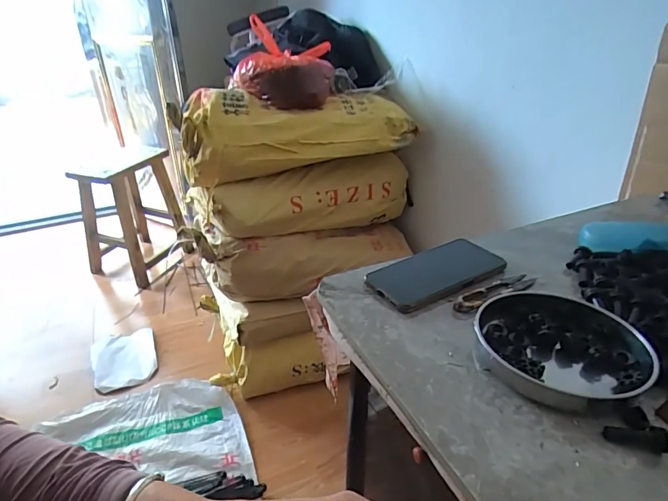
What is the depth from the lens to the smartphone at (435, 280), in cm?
52.8
